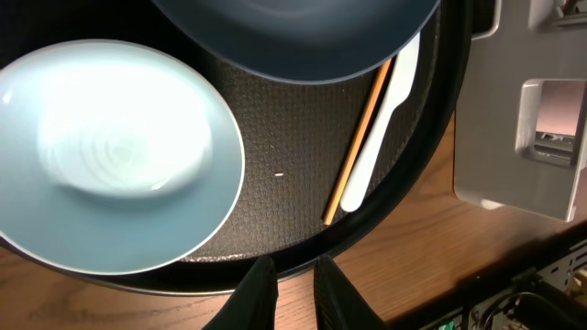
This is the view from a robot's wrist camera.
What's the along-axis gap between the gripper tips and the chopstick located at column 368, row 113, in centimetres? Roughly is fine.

16 centimetres ahead.

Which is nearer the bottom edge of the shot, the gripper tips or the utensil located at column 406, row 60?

The gripper tips are closer to the bottom edge than the utensil located at column 406, row 60.

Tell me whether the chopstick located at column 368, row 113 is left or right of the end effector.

Right, that's it.

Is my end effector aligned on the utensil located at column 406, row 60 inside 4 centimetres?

Nope

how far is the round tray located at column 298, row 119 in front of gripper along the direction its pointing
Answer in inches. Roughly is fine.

Estimated 6 inches.

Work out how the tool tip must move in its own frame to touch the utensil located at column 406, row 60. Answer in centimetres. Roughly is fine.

It's 9 centimetres right, 4 centimetres up and 18 centimetres forward.

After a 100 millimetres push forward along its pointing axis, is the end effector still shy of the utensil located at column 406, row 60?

Yep

